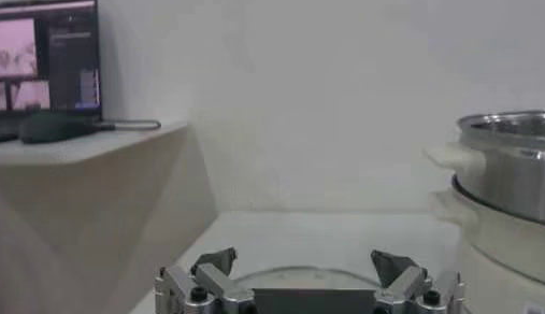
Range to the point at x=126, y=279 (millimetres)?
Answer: ~903 mm.
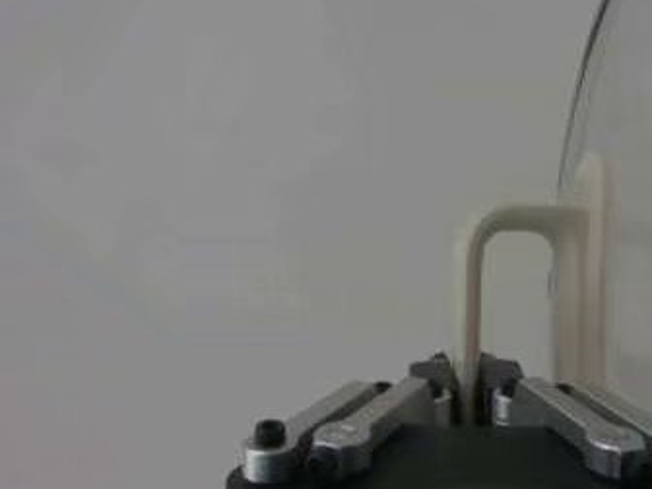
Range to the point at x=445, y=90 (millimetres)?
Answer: ~546 mm.
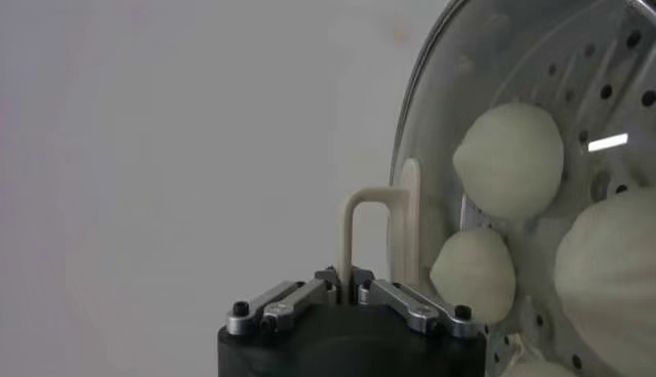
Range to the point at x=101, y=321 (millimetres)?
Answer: ~478 mm.
